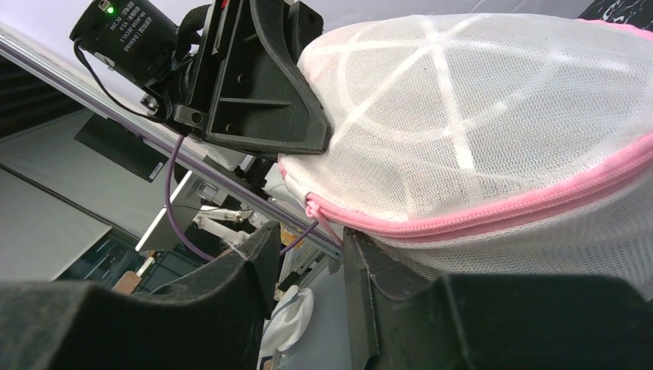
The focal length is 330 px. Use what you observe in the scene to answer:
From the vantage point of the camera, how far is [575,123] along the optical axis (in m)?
0.109

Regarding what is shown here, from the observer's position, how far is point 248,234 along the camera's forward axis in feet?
4.756

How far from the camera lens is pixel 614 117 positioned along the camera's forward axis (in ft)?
0.350

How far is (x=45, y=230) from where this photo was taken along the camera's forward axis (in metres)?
3.343

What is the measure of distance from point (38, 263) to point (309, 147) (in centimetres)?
417.2

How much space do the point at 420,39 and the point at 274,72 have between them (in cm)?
7.7

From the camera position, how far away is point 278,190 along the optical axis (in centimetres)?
53.3

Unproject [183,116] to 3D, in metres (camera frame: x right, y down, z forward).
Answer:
(-0.081, -0.040, 0.187)

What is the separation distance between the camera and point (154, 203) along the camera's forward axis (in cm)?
391.2

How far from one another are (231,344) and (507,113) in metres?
0.114

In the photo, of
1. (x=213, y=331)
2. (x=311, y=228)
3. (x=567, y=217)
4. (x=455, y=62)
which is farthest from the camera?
(x=311, y=228)

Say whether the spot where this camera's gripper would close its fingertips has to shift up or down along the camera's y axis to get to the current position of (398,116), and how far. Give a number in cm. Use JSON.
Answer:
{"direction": "up", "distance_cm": 4.6}

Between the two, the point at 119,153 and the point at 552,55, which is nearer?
the point at 552,55

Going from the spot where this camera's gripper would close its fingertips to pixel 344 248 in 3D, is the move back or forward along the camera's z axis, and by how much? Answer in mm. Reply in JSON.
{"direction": "back", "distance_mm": 19}

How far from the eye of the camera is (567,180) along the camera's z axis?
103 mm

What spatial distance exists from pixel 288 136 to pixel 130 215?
4208 millimetres

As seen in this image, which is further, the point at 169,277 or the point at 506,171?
the point at 169,277

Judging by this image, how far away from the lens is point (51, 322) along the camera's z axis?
0.100 ft

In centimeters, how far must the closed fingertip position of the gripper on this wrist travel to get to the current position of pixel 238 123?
8.1

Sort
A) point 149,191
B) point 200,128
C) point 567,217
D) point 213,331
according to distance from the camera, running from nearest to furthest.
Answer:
point 213,331 < point 567,217 < point 200,128 < point 149,191

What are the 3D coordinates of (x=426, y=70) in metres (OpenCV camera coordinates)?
(0.041, -0.048, 0.136)

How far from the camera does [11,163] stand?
11.535 ft

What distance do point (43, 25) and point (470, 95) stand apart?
32.32 inches

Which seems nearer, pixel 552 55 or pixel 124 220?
pixel 552 55

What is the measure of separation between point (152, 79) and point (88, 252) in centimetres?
401.9

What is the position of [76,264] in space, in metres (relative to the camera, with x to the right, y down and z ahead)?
(-2.530, 0.762, 3.334)

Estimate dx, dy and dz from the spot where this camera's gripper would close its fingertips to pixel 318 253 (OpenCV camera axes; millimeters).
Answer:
(-17, 170, 810)
